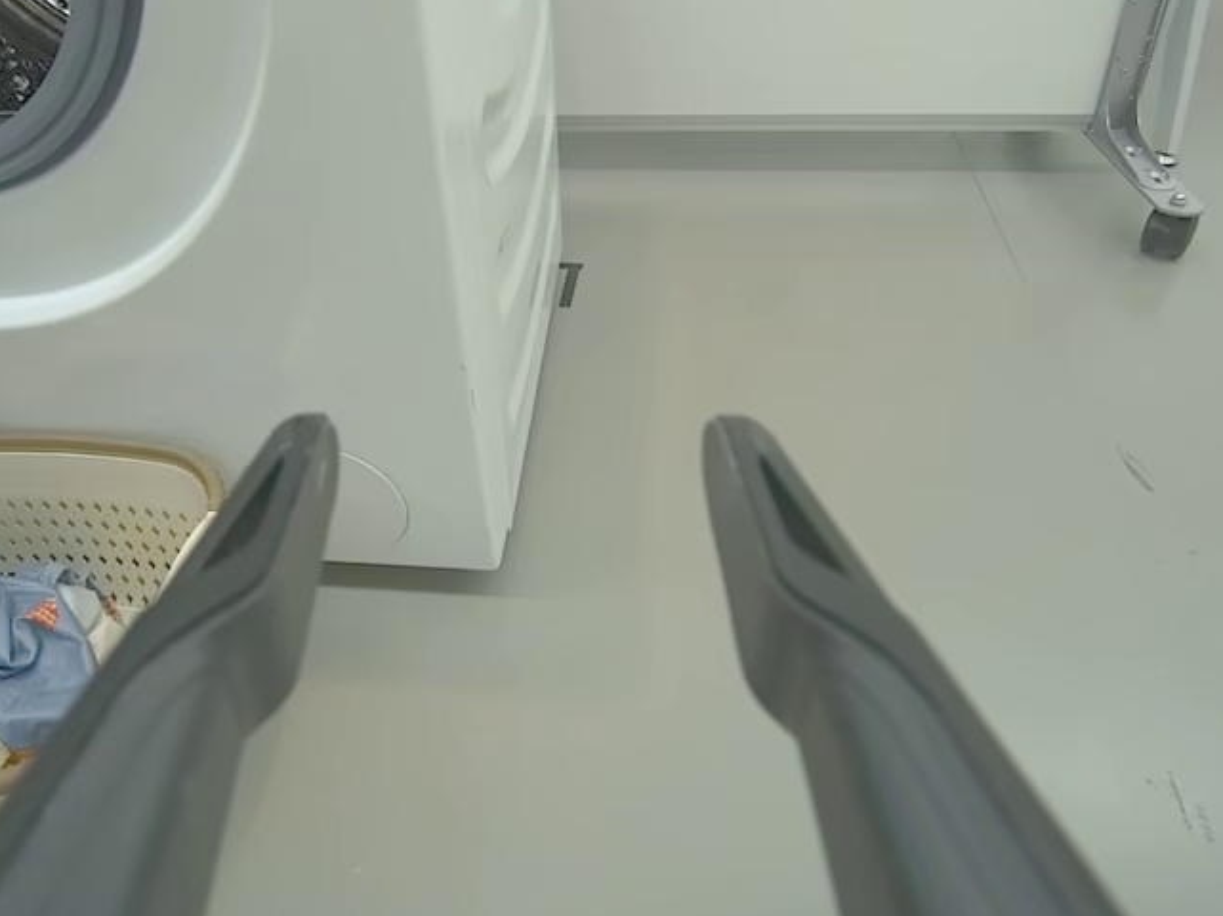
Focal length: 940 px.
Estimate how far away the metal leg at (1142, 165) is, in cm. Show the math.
Real span ≈ 24.8 cm
Opposite edges: (1121, 13), (1156, 257)
Apparent span = √((1156 − 1121)² + (257 − 13)²) = 246 px
Depth = focal length × real span / apparent span = 940 × 24.8 / 246 = 94.8 cm
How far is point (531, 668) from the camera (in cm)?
58.5
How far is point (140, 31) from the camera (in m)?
0.439
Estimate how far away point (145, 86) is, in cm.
45.5
